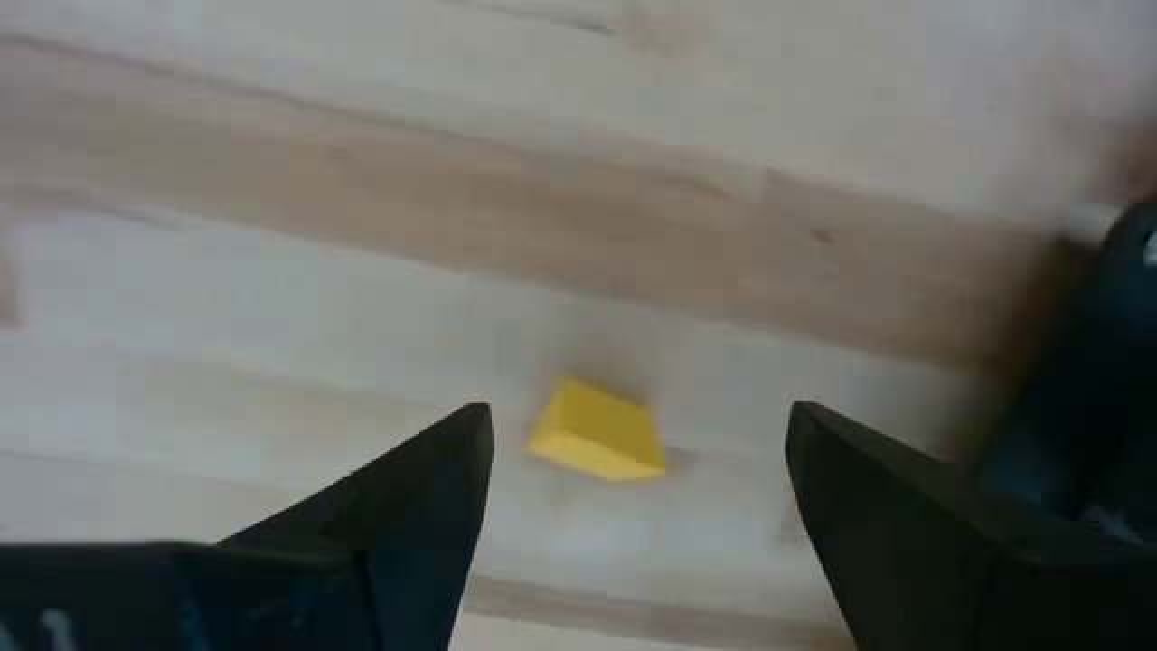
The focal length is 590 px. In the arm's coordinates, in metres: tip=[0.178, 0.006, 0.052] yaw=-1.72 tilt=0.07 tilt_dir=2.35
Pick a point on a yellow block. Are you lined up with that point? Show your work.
Yellow block: pixel (597, 434)
Spot straight below the gripper: (630, 294)
Offset right in the image ~ -0.009 m
Offset up in the image ~ -0.037 m
Image right, in the arm's axes = (cos(yaw), sin(yaw)) = (cos(-1.72), sin(-1.72)) = (-0.149, -0.989)
Image up, in the arm's axes = (-sin(yaw), cos(yaw)) = (0.989, -0.149)
Move = offset right * image right + offset up * image up = -0.009 * (-0.149, -0.989) + (-0.037) * (0.989, -0.149) = (-0.035, 0.014) m
Goal = tip + move = (0.178, 0.006) + (-0.035, 0.014) = (0.143, 0.020) m
Distance to move = sqrt((-0.035)**2 + 0.014**2) = 0.038 m
Lined up (within 0.02 m)? 0.038 >= 0.02, so no
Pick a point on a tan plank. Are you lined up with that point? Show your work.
Tan plank: pixel (857, 270)
Spot straight below the gripper: (630, 294)
Offset right in the image ~ 0.067 m
Offset up in the image ~ 0.008 m
Image right, in the arm's axes = (cos(yaw), sin(yaw)) = (cos(-1.72), sin(-1.72)) = (-0.149, -0.989)
Image up, in the arm's axes = (-sin(yaw), cos(yaw)) = (0.989, -0.149)
Move = offset right * image right + offset up * image up = 0.067 * (-0.149, -0.989) + 0.008 * (0.989, -0.149) = (-0.002, -0.067) m
Goal = tip + move = (0.178, 0.006) + (-0.002, -0.067) = (0.176, -0.061) m
Distance to move = sqrt((-0.002)**2 + (-0.067)**2) = 0.067 m
Lined up (within 0.02 m)? 0.067 >= 0.02, so no
